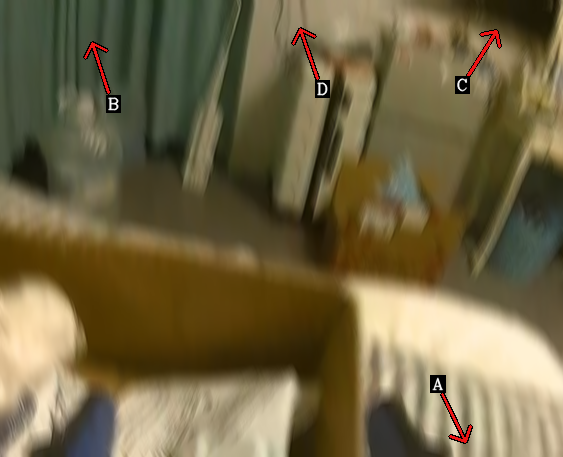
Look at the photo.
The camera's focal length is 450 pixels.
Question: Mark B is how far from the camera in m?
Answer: 1.8m.

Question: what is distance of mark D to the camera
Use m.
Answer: 1.8m.

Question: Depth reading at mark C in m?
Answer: 1.7m.

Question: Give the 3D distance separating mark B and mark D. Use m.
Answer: 0.9m.

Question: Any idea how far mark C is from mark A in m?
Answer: 1.9m.

